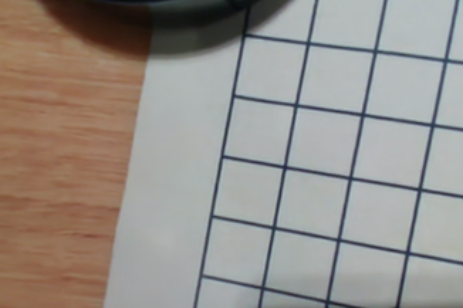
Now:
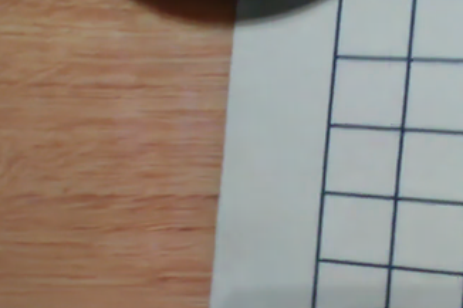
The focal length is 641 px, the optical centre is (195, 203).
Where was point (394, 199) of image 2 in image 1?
[272, 228]
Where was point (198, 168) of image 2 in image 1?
[105, 182]
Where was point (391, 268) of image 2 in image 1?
[263, 289]
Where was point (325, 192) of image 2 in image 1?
[213, 216]
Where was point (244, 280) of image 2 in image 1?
[136, 287]
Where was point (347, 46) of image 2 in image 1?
[244, 87]
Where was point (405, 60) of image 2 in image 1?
[293, 106]
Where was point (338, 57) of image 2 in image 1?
[236, 96]
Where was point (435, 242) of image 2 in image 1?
[303, 270]
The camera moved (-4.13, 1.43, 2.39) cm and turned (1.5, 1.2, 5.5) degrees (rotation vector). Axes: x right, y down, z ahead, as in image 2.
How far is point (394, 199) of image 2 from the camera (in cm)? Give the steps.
Match in image 1: (272, 228)
Lens distortion: small
With the camera's turn undone = (272, 228) rotated by (-1.5, -1.2, -5.5) degrees = (261, 238)
Disparity in x = 261 - 394 = -133 px
Pixels from centre = 261 - 195 = 66 px
Depth = (focal length * move right - pixels from centre * move ahead) / disparity = (641 * (-4.13) - 66 * 2.39) / (-133) = (-2647.33 - 157.74) / (-133) = -2805.07 / (-133) = 21.1 cm
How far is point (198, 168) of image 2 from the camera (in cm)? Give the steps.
Match in image 1: (105, 182)
Lens distortion: small
With the camera's turn undone = (105, 182) rotated by (-1.5, -1.2, -5.5) degrees = (91, 208)
Disparity in x = 91 - 198 = -107 px
Pixels from centre = 91 - 195 = -104 px
Depth = (focal length * move right - pixels from centre * move ahead) / disparity = (641 * (-4.13) - (-104) * 2.39) / (-107) = (-2647.33 - (-248.56)) / (-107) = -2398.77 / (-107) = 22.4 cm
